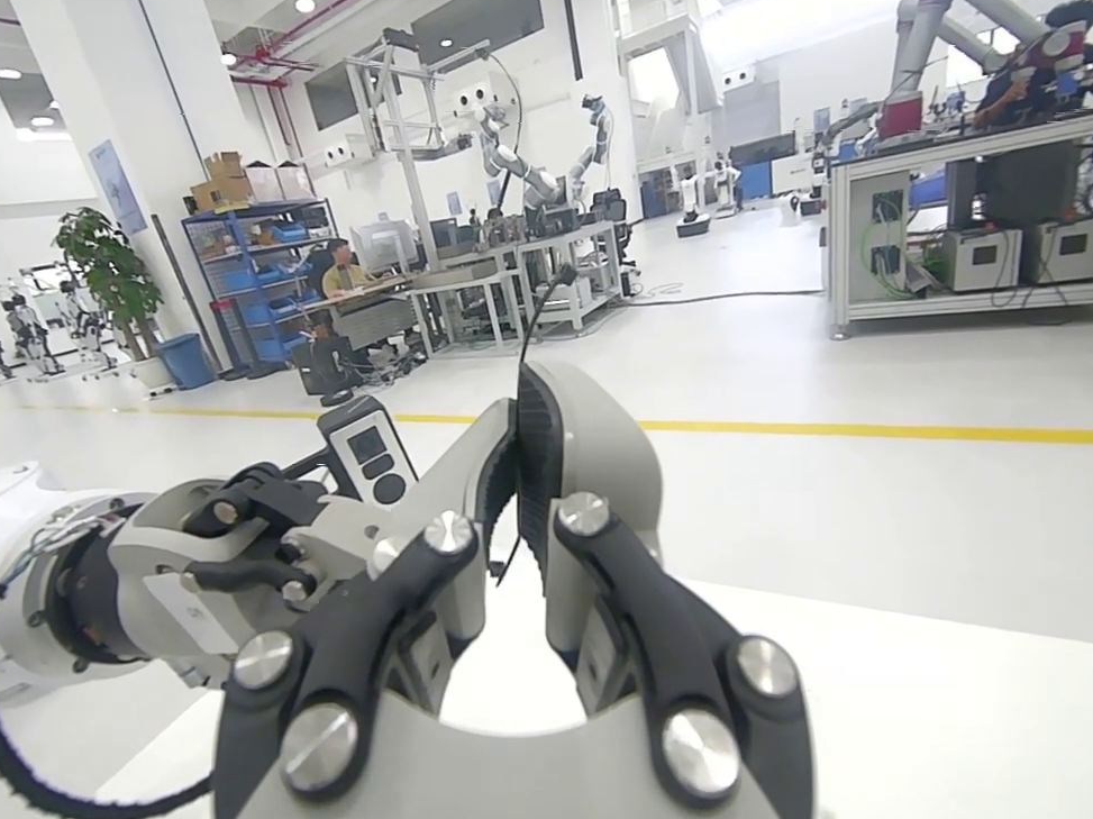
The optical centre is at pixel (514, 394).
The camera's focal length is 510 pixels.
How many inches is the potted plant from the camera along each axis? The axes are x right, y down, z forward; give signed x, y, z. (-131.5, -39.7, 164.3)
